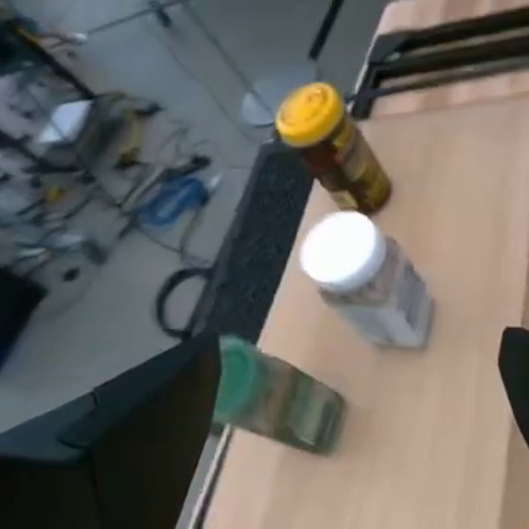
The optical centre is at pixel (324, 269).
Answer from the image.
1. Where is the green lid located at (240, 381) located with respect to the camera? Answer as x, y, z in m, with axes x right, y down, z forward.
-0.043, 0.057, 0.245
